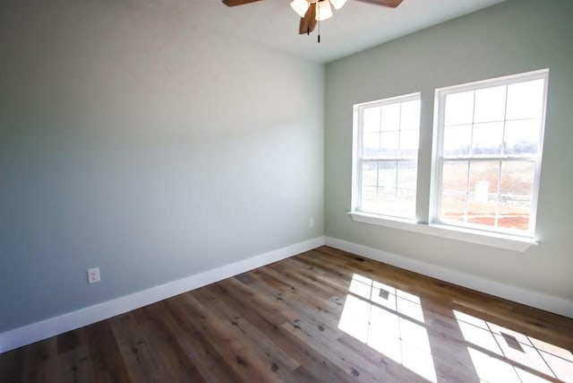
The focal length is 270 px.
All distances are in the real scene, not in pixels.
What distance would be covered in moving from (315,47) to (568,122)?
93.8 inches

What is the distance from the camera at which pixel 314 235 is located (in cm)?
390

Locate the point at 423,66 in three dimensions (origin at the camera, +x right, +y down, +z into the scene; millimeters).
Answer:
(1403, -1278, 2762)

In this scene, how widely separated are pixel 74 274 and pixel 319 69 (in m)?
3.47

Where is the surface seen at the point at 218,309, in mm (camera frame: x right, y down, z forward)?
(-588, 1029, 2340)

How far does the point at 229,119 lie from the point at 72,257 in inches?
71.3

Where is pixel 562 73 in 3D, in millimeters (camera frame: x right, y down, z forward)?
(2105, -901, 2049)

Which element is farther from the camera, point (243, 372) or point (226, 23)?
point (226, 23)

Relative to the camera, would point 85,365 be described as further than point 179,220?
No

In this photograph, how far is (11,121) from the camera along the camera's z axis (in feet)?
5.88

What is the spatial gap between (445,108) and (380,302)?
6.63 feet

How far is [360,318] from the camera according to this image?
2.16 metres

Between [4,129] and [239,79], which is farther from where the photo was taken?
[239,79]

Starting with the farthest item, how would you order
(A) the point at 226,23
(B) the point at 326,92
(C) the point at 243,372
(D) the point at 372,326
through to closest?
(B) the point at 326,92 → (A) the point at 226,23 → (D) the point at 372,326 → (C) the point at 243,372

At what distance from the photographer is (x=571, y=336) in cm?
192

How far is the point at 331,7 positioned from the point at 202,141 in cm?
163

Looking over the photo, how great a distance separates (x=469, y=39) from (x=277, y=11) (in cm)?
175

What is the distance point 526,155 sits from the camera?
7.53 ft

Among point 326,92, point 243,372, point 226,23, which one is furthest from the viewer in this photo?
point 326,92

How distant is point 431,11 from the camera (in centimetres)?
236

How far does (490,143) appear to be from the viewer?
248cm

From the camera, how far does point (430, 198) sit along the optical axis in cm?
285

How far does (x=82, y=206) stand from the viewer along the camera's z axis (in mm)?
2082
